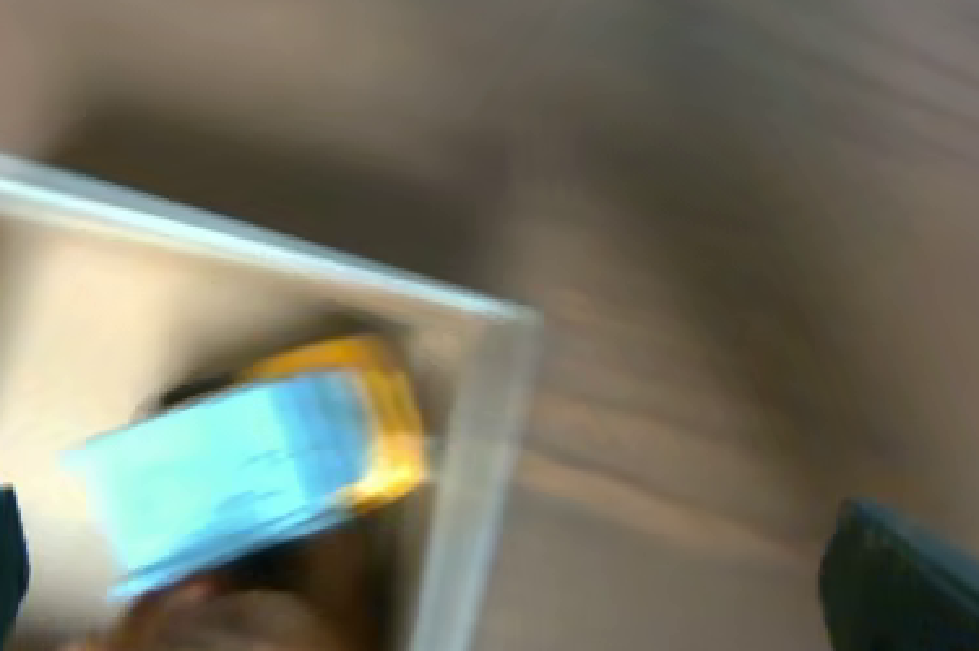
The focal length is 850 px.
Along the approach direction, how far must the gripper still advance to reach the box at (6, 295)? A rough figure will do.
Answer: 8 in
Can you see if the box is left of the fingertips?
Answer: yes
